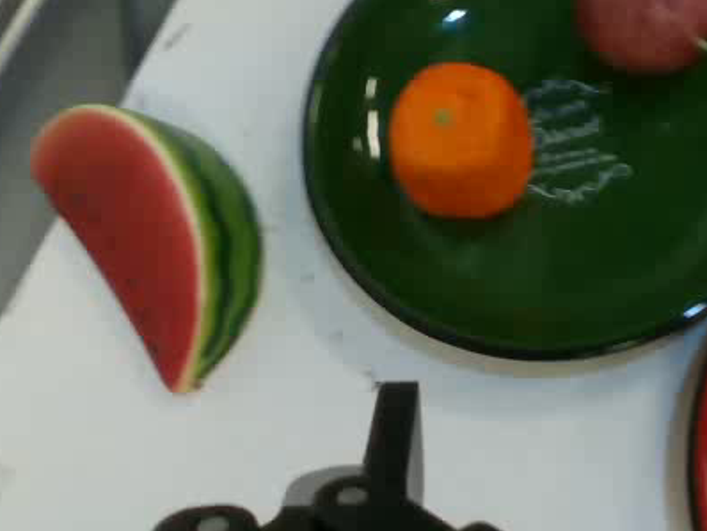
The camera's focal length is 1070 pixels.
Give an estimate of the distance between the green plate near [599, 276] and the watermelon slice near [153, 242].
approx 19.5 centimetres
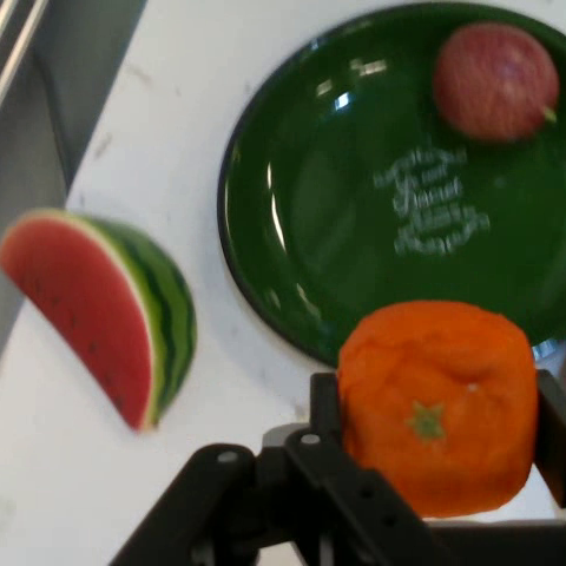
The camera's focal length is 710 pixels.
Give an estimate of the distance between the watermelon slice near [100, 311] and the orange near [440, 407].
approx 26.4 centimetres
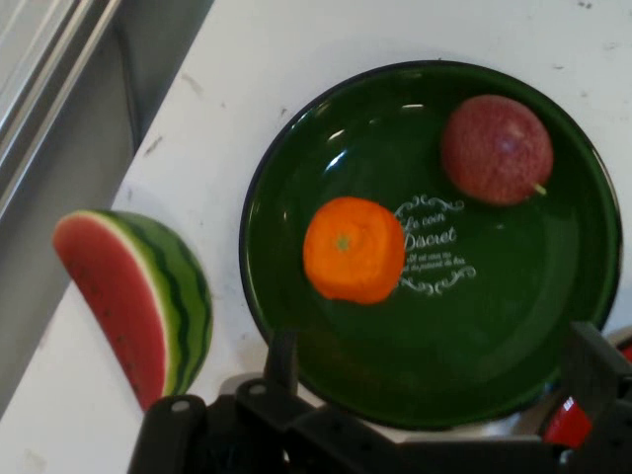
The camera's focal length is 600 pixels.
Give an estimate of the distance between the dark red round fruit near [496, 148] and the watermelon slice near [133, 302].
approx 23.2 centimetres
